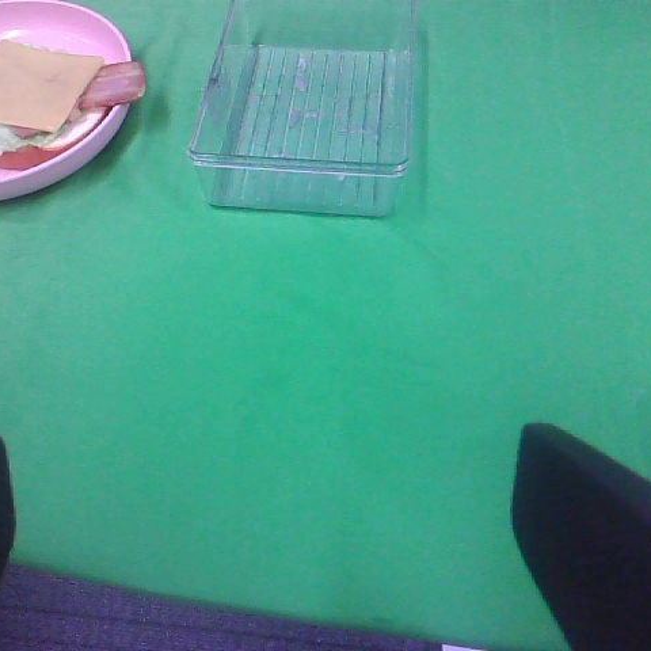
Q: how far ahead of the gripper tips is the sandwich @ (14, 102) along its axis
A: 35.6 cm.
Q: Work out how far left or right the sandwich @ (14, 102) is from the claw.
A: Left 14.8 cm.
